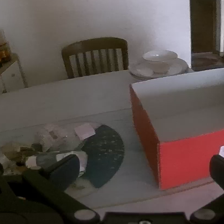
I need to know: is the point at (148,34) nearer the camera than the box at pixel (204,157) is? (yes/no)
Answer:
No.
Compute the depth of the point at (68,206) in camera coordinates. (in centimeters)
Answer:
6.5
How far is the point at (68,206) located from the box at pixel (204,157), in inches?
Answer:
11.0
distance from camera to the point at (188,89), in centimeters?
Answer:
46.3
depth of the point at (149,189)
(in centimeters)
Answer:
33.1
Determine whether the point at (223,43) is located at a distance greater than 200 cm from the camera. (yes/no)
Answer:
Yes.
